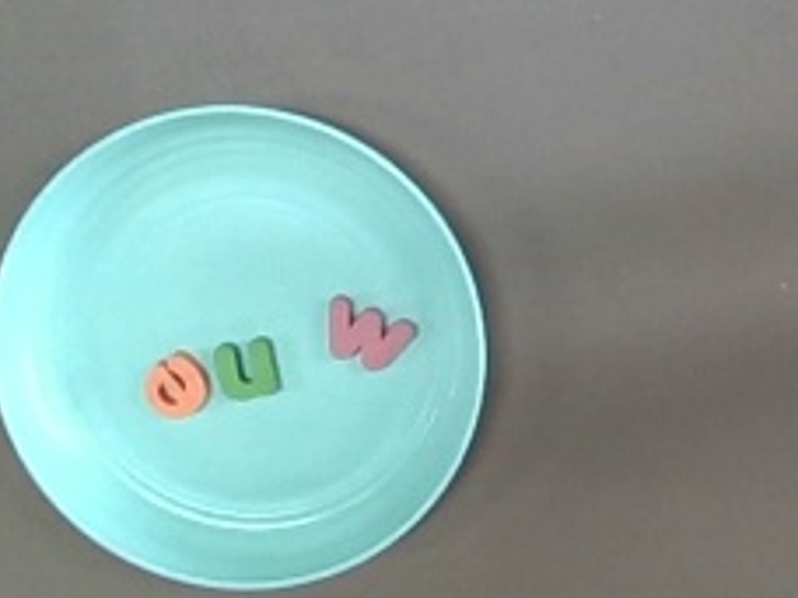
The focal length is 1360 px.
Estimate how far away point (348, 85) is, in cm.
54.9
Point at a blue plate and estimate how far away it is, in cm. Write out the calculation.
Location: (236, 309)
Endpoints: (238, 110), (238, 585)
Size in pixels = 585 − 110 = 475 px
Actual size ≈ 19.5 cm
Depth = focal length × actual size ÷ size in pixels = 1360 × 19.5 ÷ 475 = 55.8 cm
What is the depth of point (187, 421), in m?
0.564
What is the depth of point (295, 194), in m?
0.551
